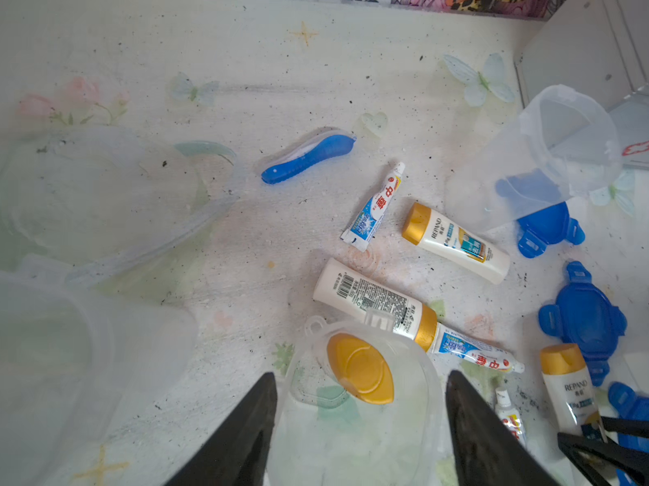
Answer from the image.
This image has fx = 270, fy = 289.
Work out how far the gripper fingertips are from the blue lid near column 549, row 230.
0.338 m
